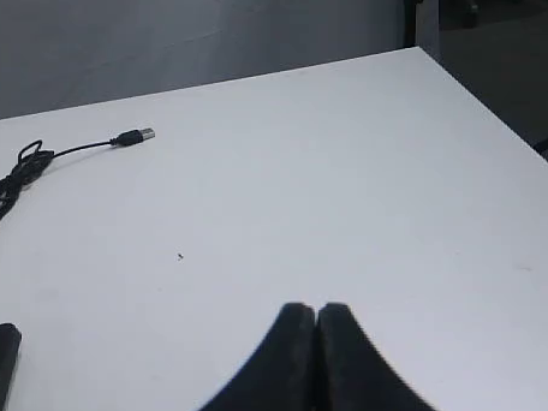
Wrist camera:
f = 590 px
Find the distance between the spot at pixel (x=115, y=214) and the spot at pixel (x=496, y=393). Give it in centimeters. Answer in a sentence. The spot at pixel (x=115, y=214) and the spot at pixel (x=496, y=393) sit about 30.5 cm from each other.
Find out if the spot at pixel (x=227, y=141) is farther than 26 cm from the camera yes
Tell me: the spot at pixel (x=289, y=21) or the spot at pixel (x=115, y=214), which is nearer the camera? Answer in a sentence. Out of the spot at pixel (x=289, y=21) and the spot at pixel (x=115, y=214), closest to the camera is the spot at pixel (x=115, y=214).
Please report how much more distance separates the camera from the spot at pixel (x=170, y=331) than from the spot at pixel (x=496, y=393). Give it in centimeters. Answer in a sentence. Relative to the spot at pixel (x=496, y=393), the spot at pixel (x=170, y=331) is further back by 6.6 cm.
Along the viewing direction, how far away is the spot at pixel (x=477, y=31) in centimeters? Answer in a sentence. From the lens, the spot at pixel (x=477, y=31) is about 237.3 cm away.
Give the depth of the spot at pixel (x=49, y=210) relative to the camera. Give it in centimeters. Answer in a sentence. The spot at pixel (x=49, y=210) lies at roughly 48.4 cm from the camera.
What's the length of the vector from the spot at pixel (x=289, y=21) to the spot at pixel (x=227, y=141) in centimeters? Answer in a sentence. The real-world distance between the spot at pixel (x=289, y=21) and the spot at pixel (x=227, y=141) is approximately 53.8 cm.
